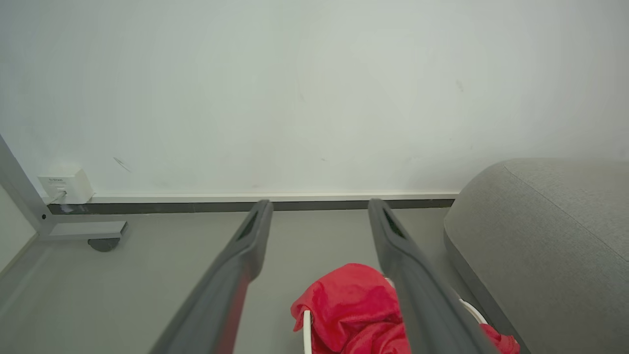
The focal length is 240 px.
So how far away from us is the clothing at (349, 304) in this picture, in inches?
16.7 in

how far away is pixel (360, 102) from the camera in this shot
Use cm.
63.5 cm

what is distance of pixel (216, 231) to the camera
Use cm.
71.2 cm

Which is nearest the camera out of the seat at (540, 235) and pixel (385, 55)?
The seat at (540, 235)

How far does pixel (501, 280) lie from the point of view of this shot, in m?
0.479 m

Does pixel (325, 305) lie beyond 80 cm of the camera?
No

